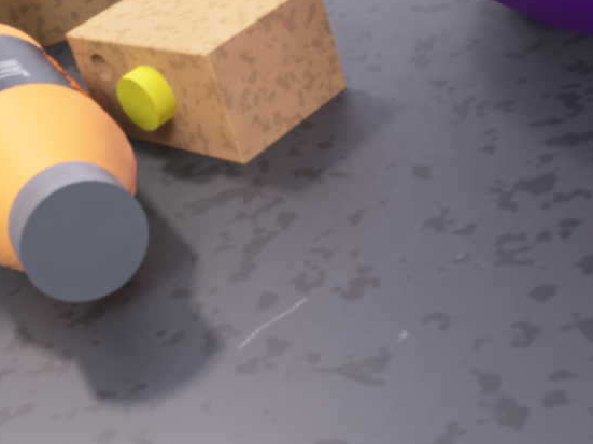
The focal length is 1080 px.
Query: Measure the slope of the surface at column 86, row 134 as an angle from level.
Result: roughly 50 degrees
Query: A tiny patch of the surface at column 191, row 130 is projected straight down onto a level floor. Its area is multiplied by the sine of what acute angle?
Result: roughly 0 degrees
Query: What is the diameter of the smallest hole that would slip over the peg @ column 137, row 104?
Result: roughly 2 cm
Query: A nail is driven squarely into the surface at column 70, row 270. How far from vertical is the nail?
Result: roughly 90 degrees
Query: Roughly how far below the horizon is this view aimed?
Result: roughly 31 degrees
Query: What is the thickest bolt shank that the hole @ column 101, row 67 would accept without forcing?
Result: roughly 1 cm
